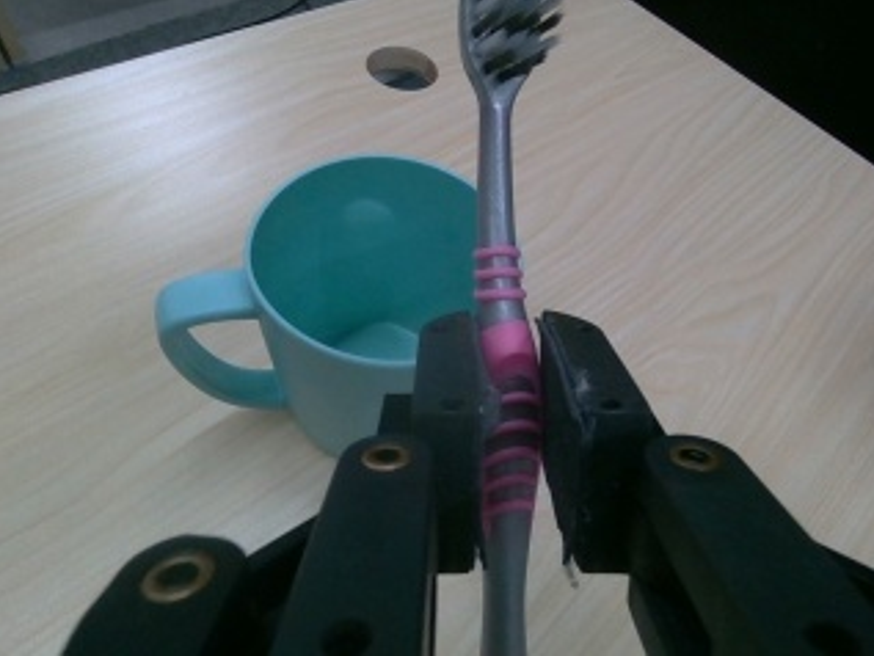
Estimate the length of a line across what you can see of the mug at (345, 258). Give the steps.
Actual size: about 11.3 cm
Edges: (237, 403), (418, 163)
Size in pixels = sqrt((418 - 237)^2 + (403 - 163)^2) = 301 px
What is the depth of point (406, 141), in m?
0.371
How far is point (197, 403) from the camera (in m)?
0.256
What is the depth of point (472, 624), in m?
0.228
